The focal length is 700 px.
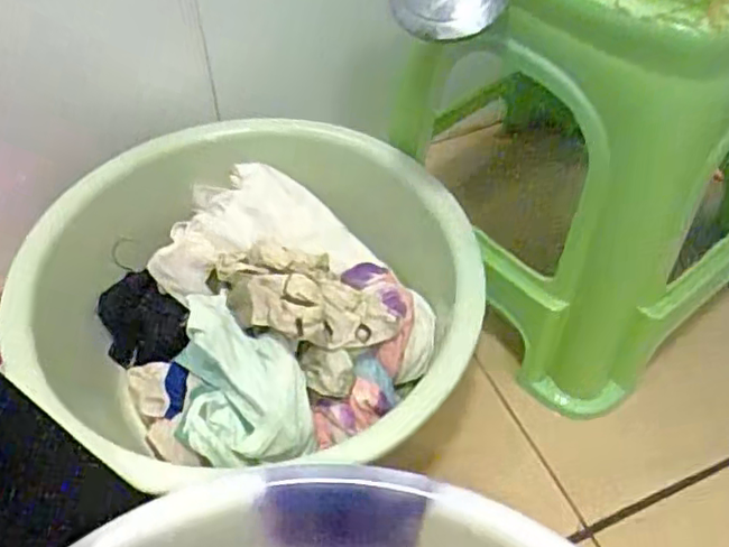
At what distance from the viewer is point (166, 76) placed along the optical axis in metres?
0.701

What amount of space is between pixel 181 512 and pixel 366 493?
112 mm

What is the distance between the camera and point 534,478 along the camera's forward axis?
0.595 meters

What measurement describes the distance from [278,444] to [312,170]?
0.266 m

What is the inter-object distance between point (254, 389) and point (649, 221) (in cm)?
32.6

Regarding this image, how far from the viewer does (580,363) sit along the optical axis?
0.611 m

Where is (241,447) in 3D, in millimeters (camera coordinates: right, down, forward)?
(-95, 135, 540)

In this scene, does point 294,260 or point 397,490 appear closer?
point 397,490

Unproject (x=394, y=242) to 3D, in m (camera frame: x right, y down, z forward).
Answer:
(0.028, -0.029, 0.662)

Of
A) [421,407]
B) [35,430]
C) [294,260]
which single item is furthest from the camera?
[294,260]

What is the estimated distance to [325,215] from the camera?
2.179 feet

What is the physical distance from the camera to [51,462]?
0.396 metres

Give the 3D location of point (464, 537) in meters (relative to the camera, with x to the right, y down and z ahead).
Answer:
(0.061, 0.161, 0.425)

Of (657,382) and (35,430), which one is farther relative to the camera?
(657,382)

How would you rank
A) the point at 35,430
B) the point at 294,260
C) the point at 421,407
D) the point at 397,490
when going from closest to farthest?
the point at 35,430
the point at 397,490
the point at 421,407
the point at 294,260

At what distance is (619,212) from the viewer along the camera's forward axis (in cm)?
52.1

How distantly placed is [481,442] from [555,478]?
68 mm

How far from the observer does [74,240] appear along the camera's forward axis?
0.646 metres

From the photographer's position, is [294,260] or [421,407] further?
[294,260]

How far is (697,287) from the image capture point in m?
0.603

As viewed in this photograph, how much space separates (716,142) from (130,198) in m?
0.495

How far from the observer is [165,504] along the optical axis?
42.5 cm

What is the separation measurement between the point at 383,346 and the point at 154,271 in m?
0.222
